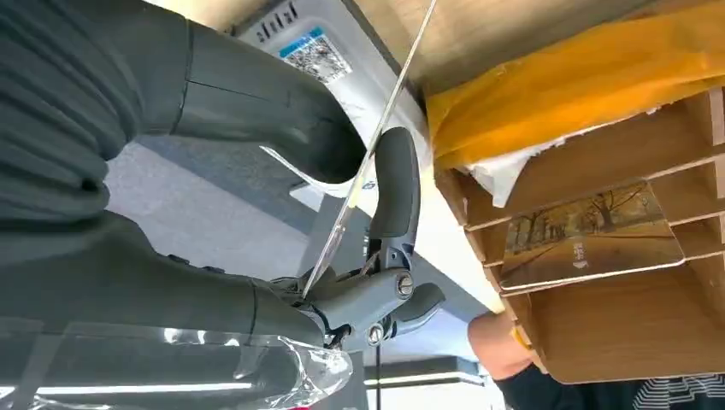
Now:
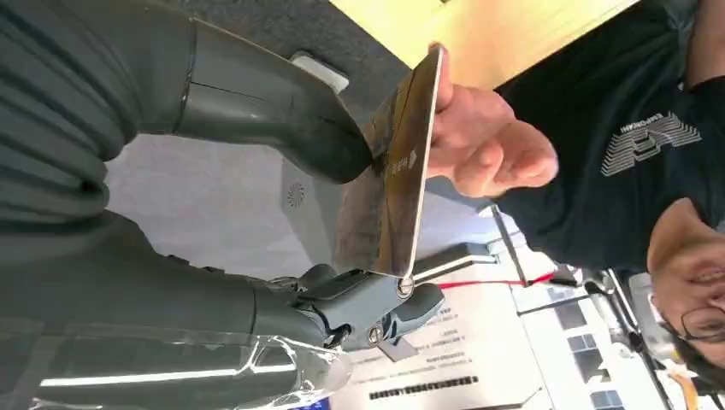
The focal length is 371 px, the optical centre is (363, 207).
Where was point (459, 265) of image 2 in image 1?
[445, 379]
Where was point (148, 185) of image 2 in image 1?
[162, 237]
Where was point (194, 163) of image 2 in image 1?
[213, 229]
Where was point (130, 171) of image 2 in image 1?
[151, 222]
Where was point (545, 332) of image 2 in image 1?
out of view
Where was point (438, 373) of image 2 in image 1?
out of view
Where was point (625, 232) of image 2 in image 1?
out of view
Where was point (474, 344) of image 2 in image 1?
out of view
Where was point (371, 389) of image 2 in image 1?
out of view
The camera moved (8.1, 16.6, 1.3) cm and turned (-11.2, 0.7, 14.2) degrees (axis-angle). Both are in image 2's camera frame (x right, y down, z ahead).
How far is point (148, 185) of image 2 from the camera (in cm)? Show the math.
In image 1: (162, 237)
Lens distortion: small
With the camera's turn undone = (162, 237) rotated by (11.2, -0.7, -14.2) degrees = (163, 214)
Disparity in y = 214 - 185 = 29 px
Pixels from centre = 214 - 207 = 7 px
Depth = (focal length · move down - pixels from centre · move ahead) / disparity = (371 · 16.6 - 7 · 1.3) / 29 = (6158.6 - 9.1) / 29 = 6149.5 / 29 = 212.1 cm
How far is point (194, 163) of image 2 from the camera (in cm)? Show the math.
In image 1: (213, 229)
Lens distortion: small
With the camera's turn undone = (213, 229) rotated by (11.2, -0.7, -14.2) degrees = (209, 194)
Disparity in y = 194 - 163 = 31 px
Pixels from centre = 194 - 207 = -13 px
Depth = (focal length · move down - pixels from centre · move ahead) / disparity = (371 · 16.6 - (-13) · 1.3) / 31 = (6158.6 - (-16.9)) / 31 = 6175.5 / 31 = 199.2 cm
